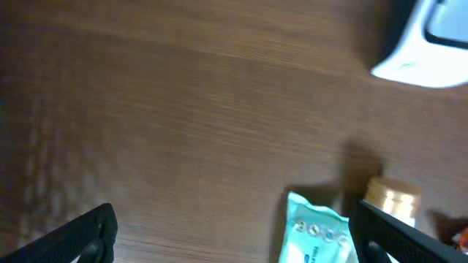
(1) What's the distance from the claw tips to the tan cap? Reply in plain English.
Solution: Roughly 0.223 m.
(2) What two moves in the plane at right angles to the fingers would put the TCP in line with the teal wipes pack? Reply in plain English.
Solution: Shift it 0.092 m right and 0.152 m down.
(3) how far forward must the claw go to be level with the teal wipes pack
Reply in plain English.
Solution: 0.108 m ahead.
